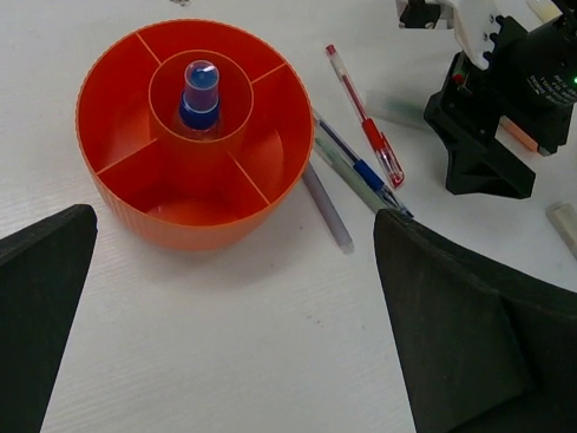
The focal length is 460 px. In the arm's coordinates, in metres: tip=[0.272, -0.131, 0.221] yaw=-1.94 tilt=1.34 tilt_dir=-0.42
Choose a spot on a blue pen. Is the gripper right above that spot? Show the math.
Blue pen: at (362, 168)
Where the gripper would land: (189, 307)
Error right in the picture ≈ 0.139 m
Error up in the picture ≈ 0.116 m
Picture right, in the arm's axes = (cos(yaw), sin(yaw)) = (cos(-1.94), sin(-1.94)) = (-0.361, -0.933)
Picture up, in the arm's axes = (-sin(yaw), cos(yaw)) = (0.933, -0.361)
Move = error right × picture right + error up × picture up = 0.139 × (-0.361, -0.933) + 0.116 × (0.933, -0.361) = (0.058, -0.172) m
Goal = tip + move = (0.272, -0.131) + (0.058, -0.172) = (0.330, -0.303) m
Length of the move = √(0.058² + (-0.172)²) = 0.182 m
Lined up (within 0.02 m)? 0.182 ≥ 0.02, so no
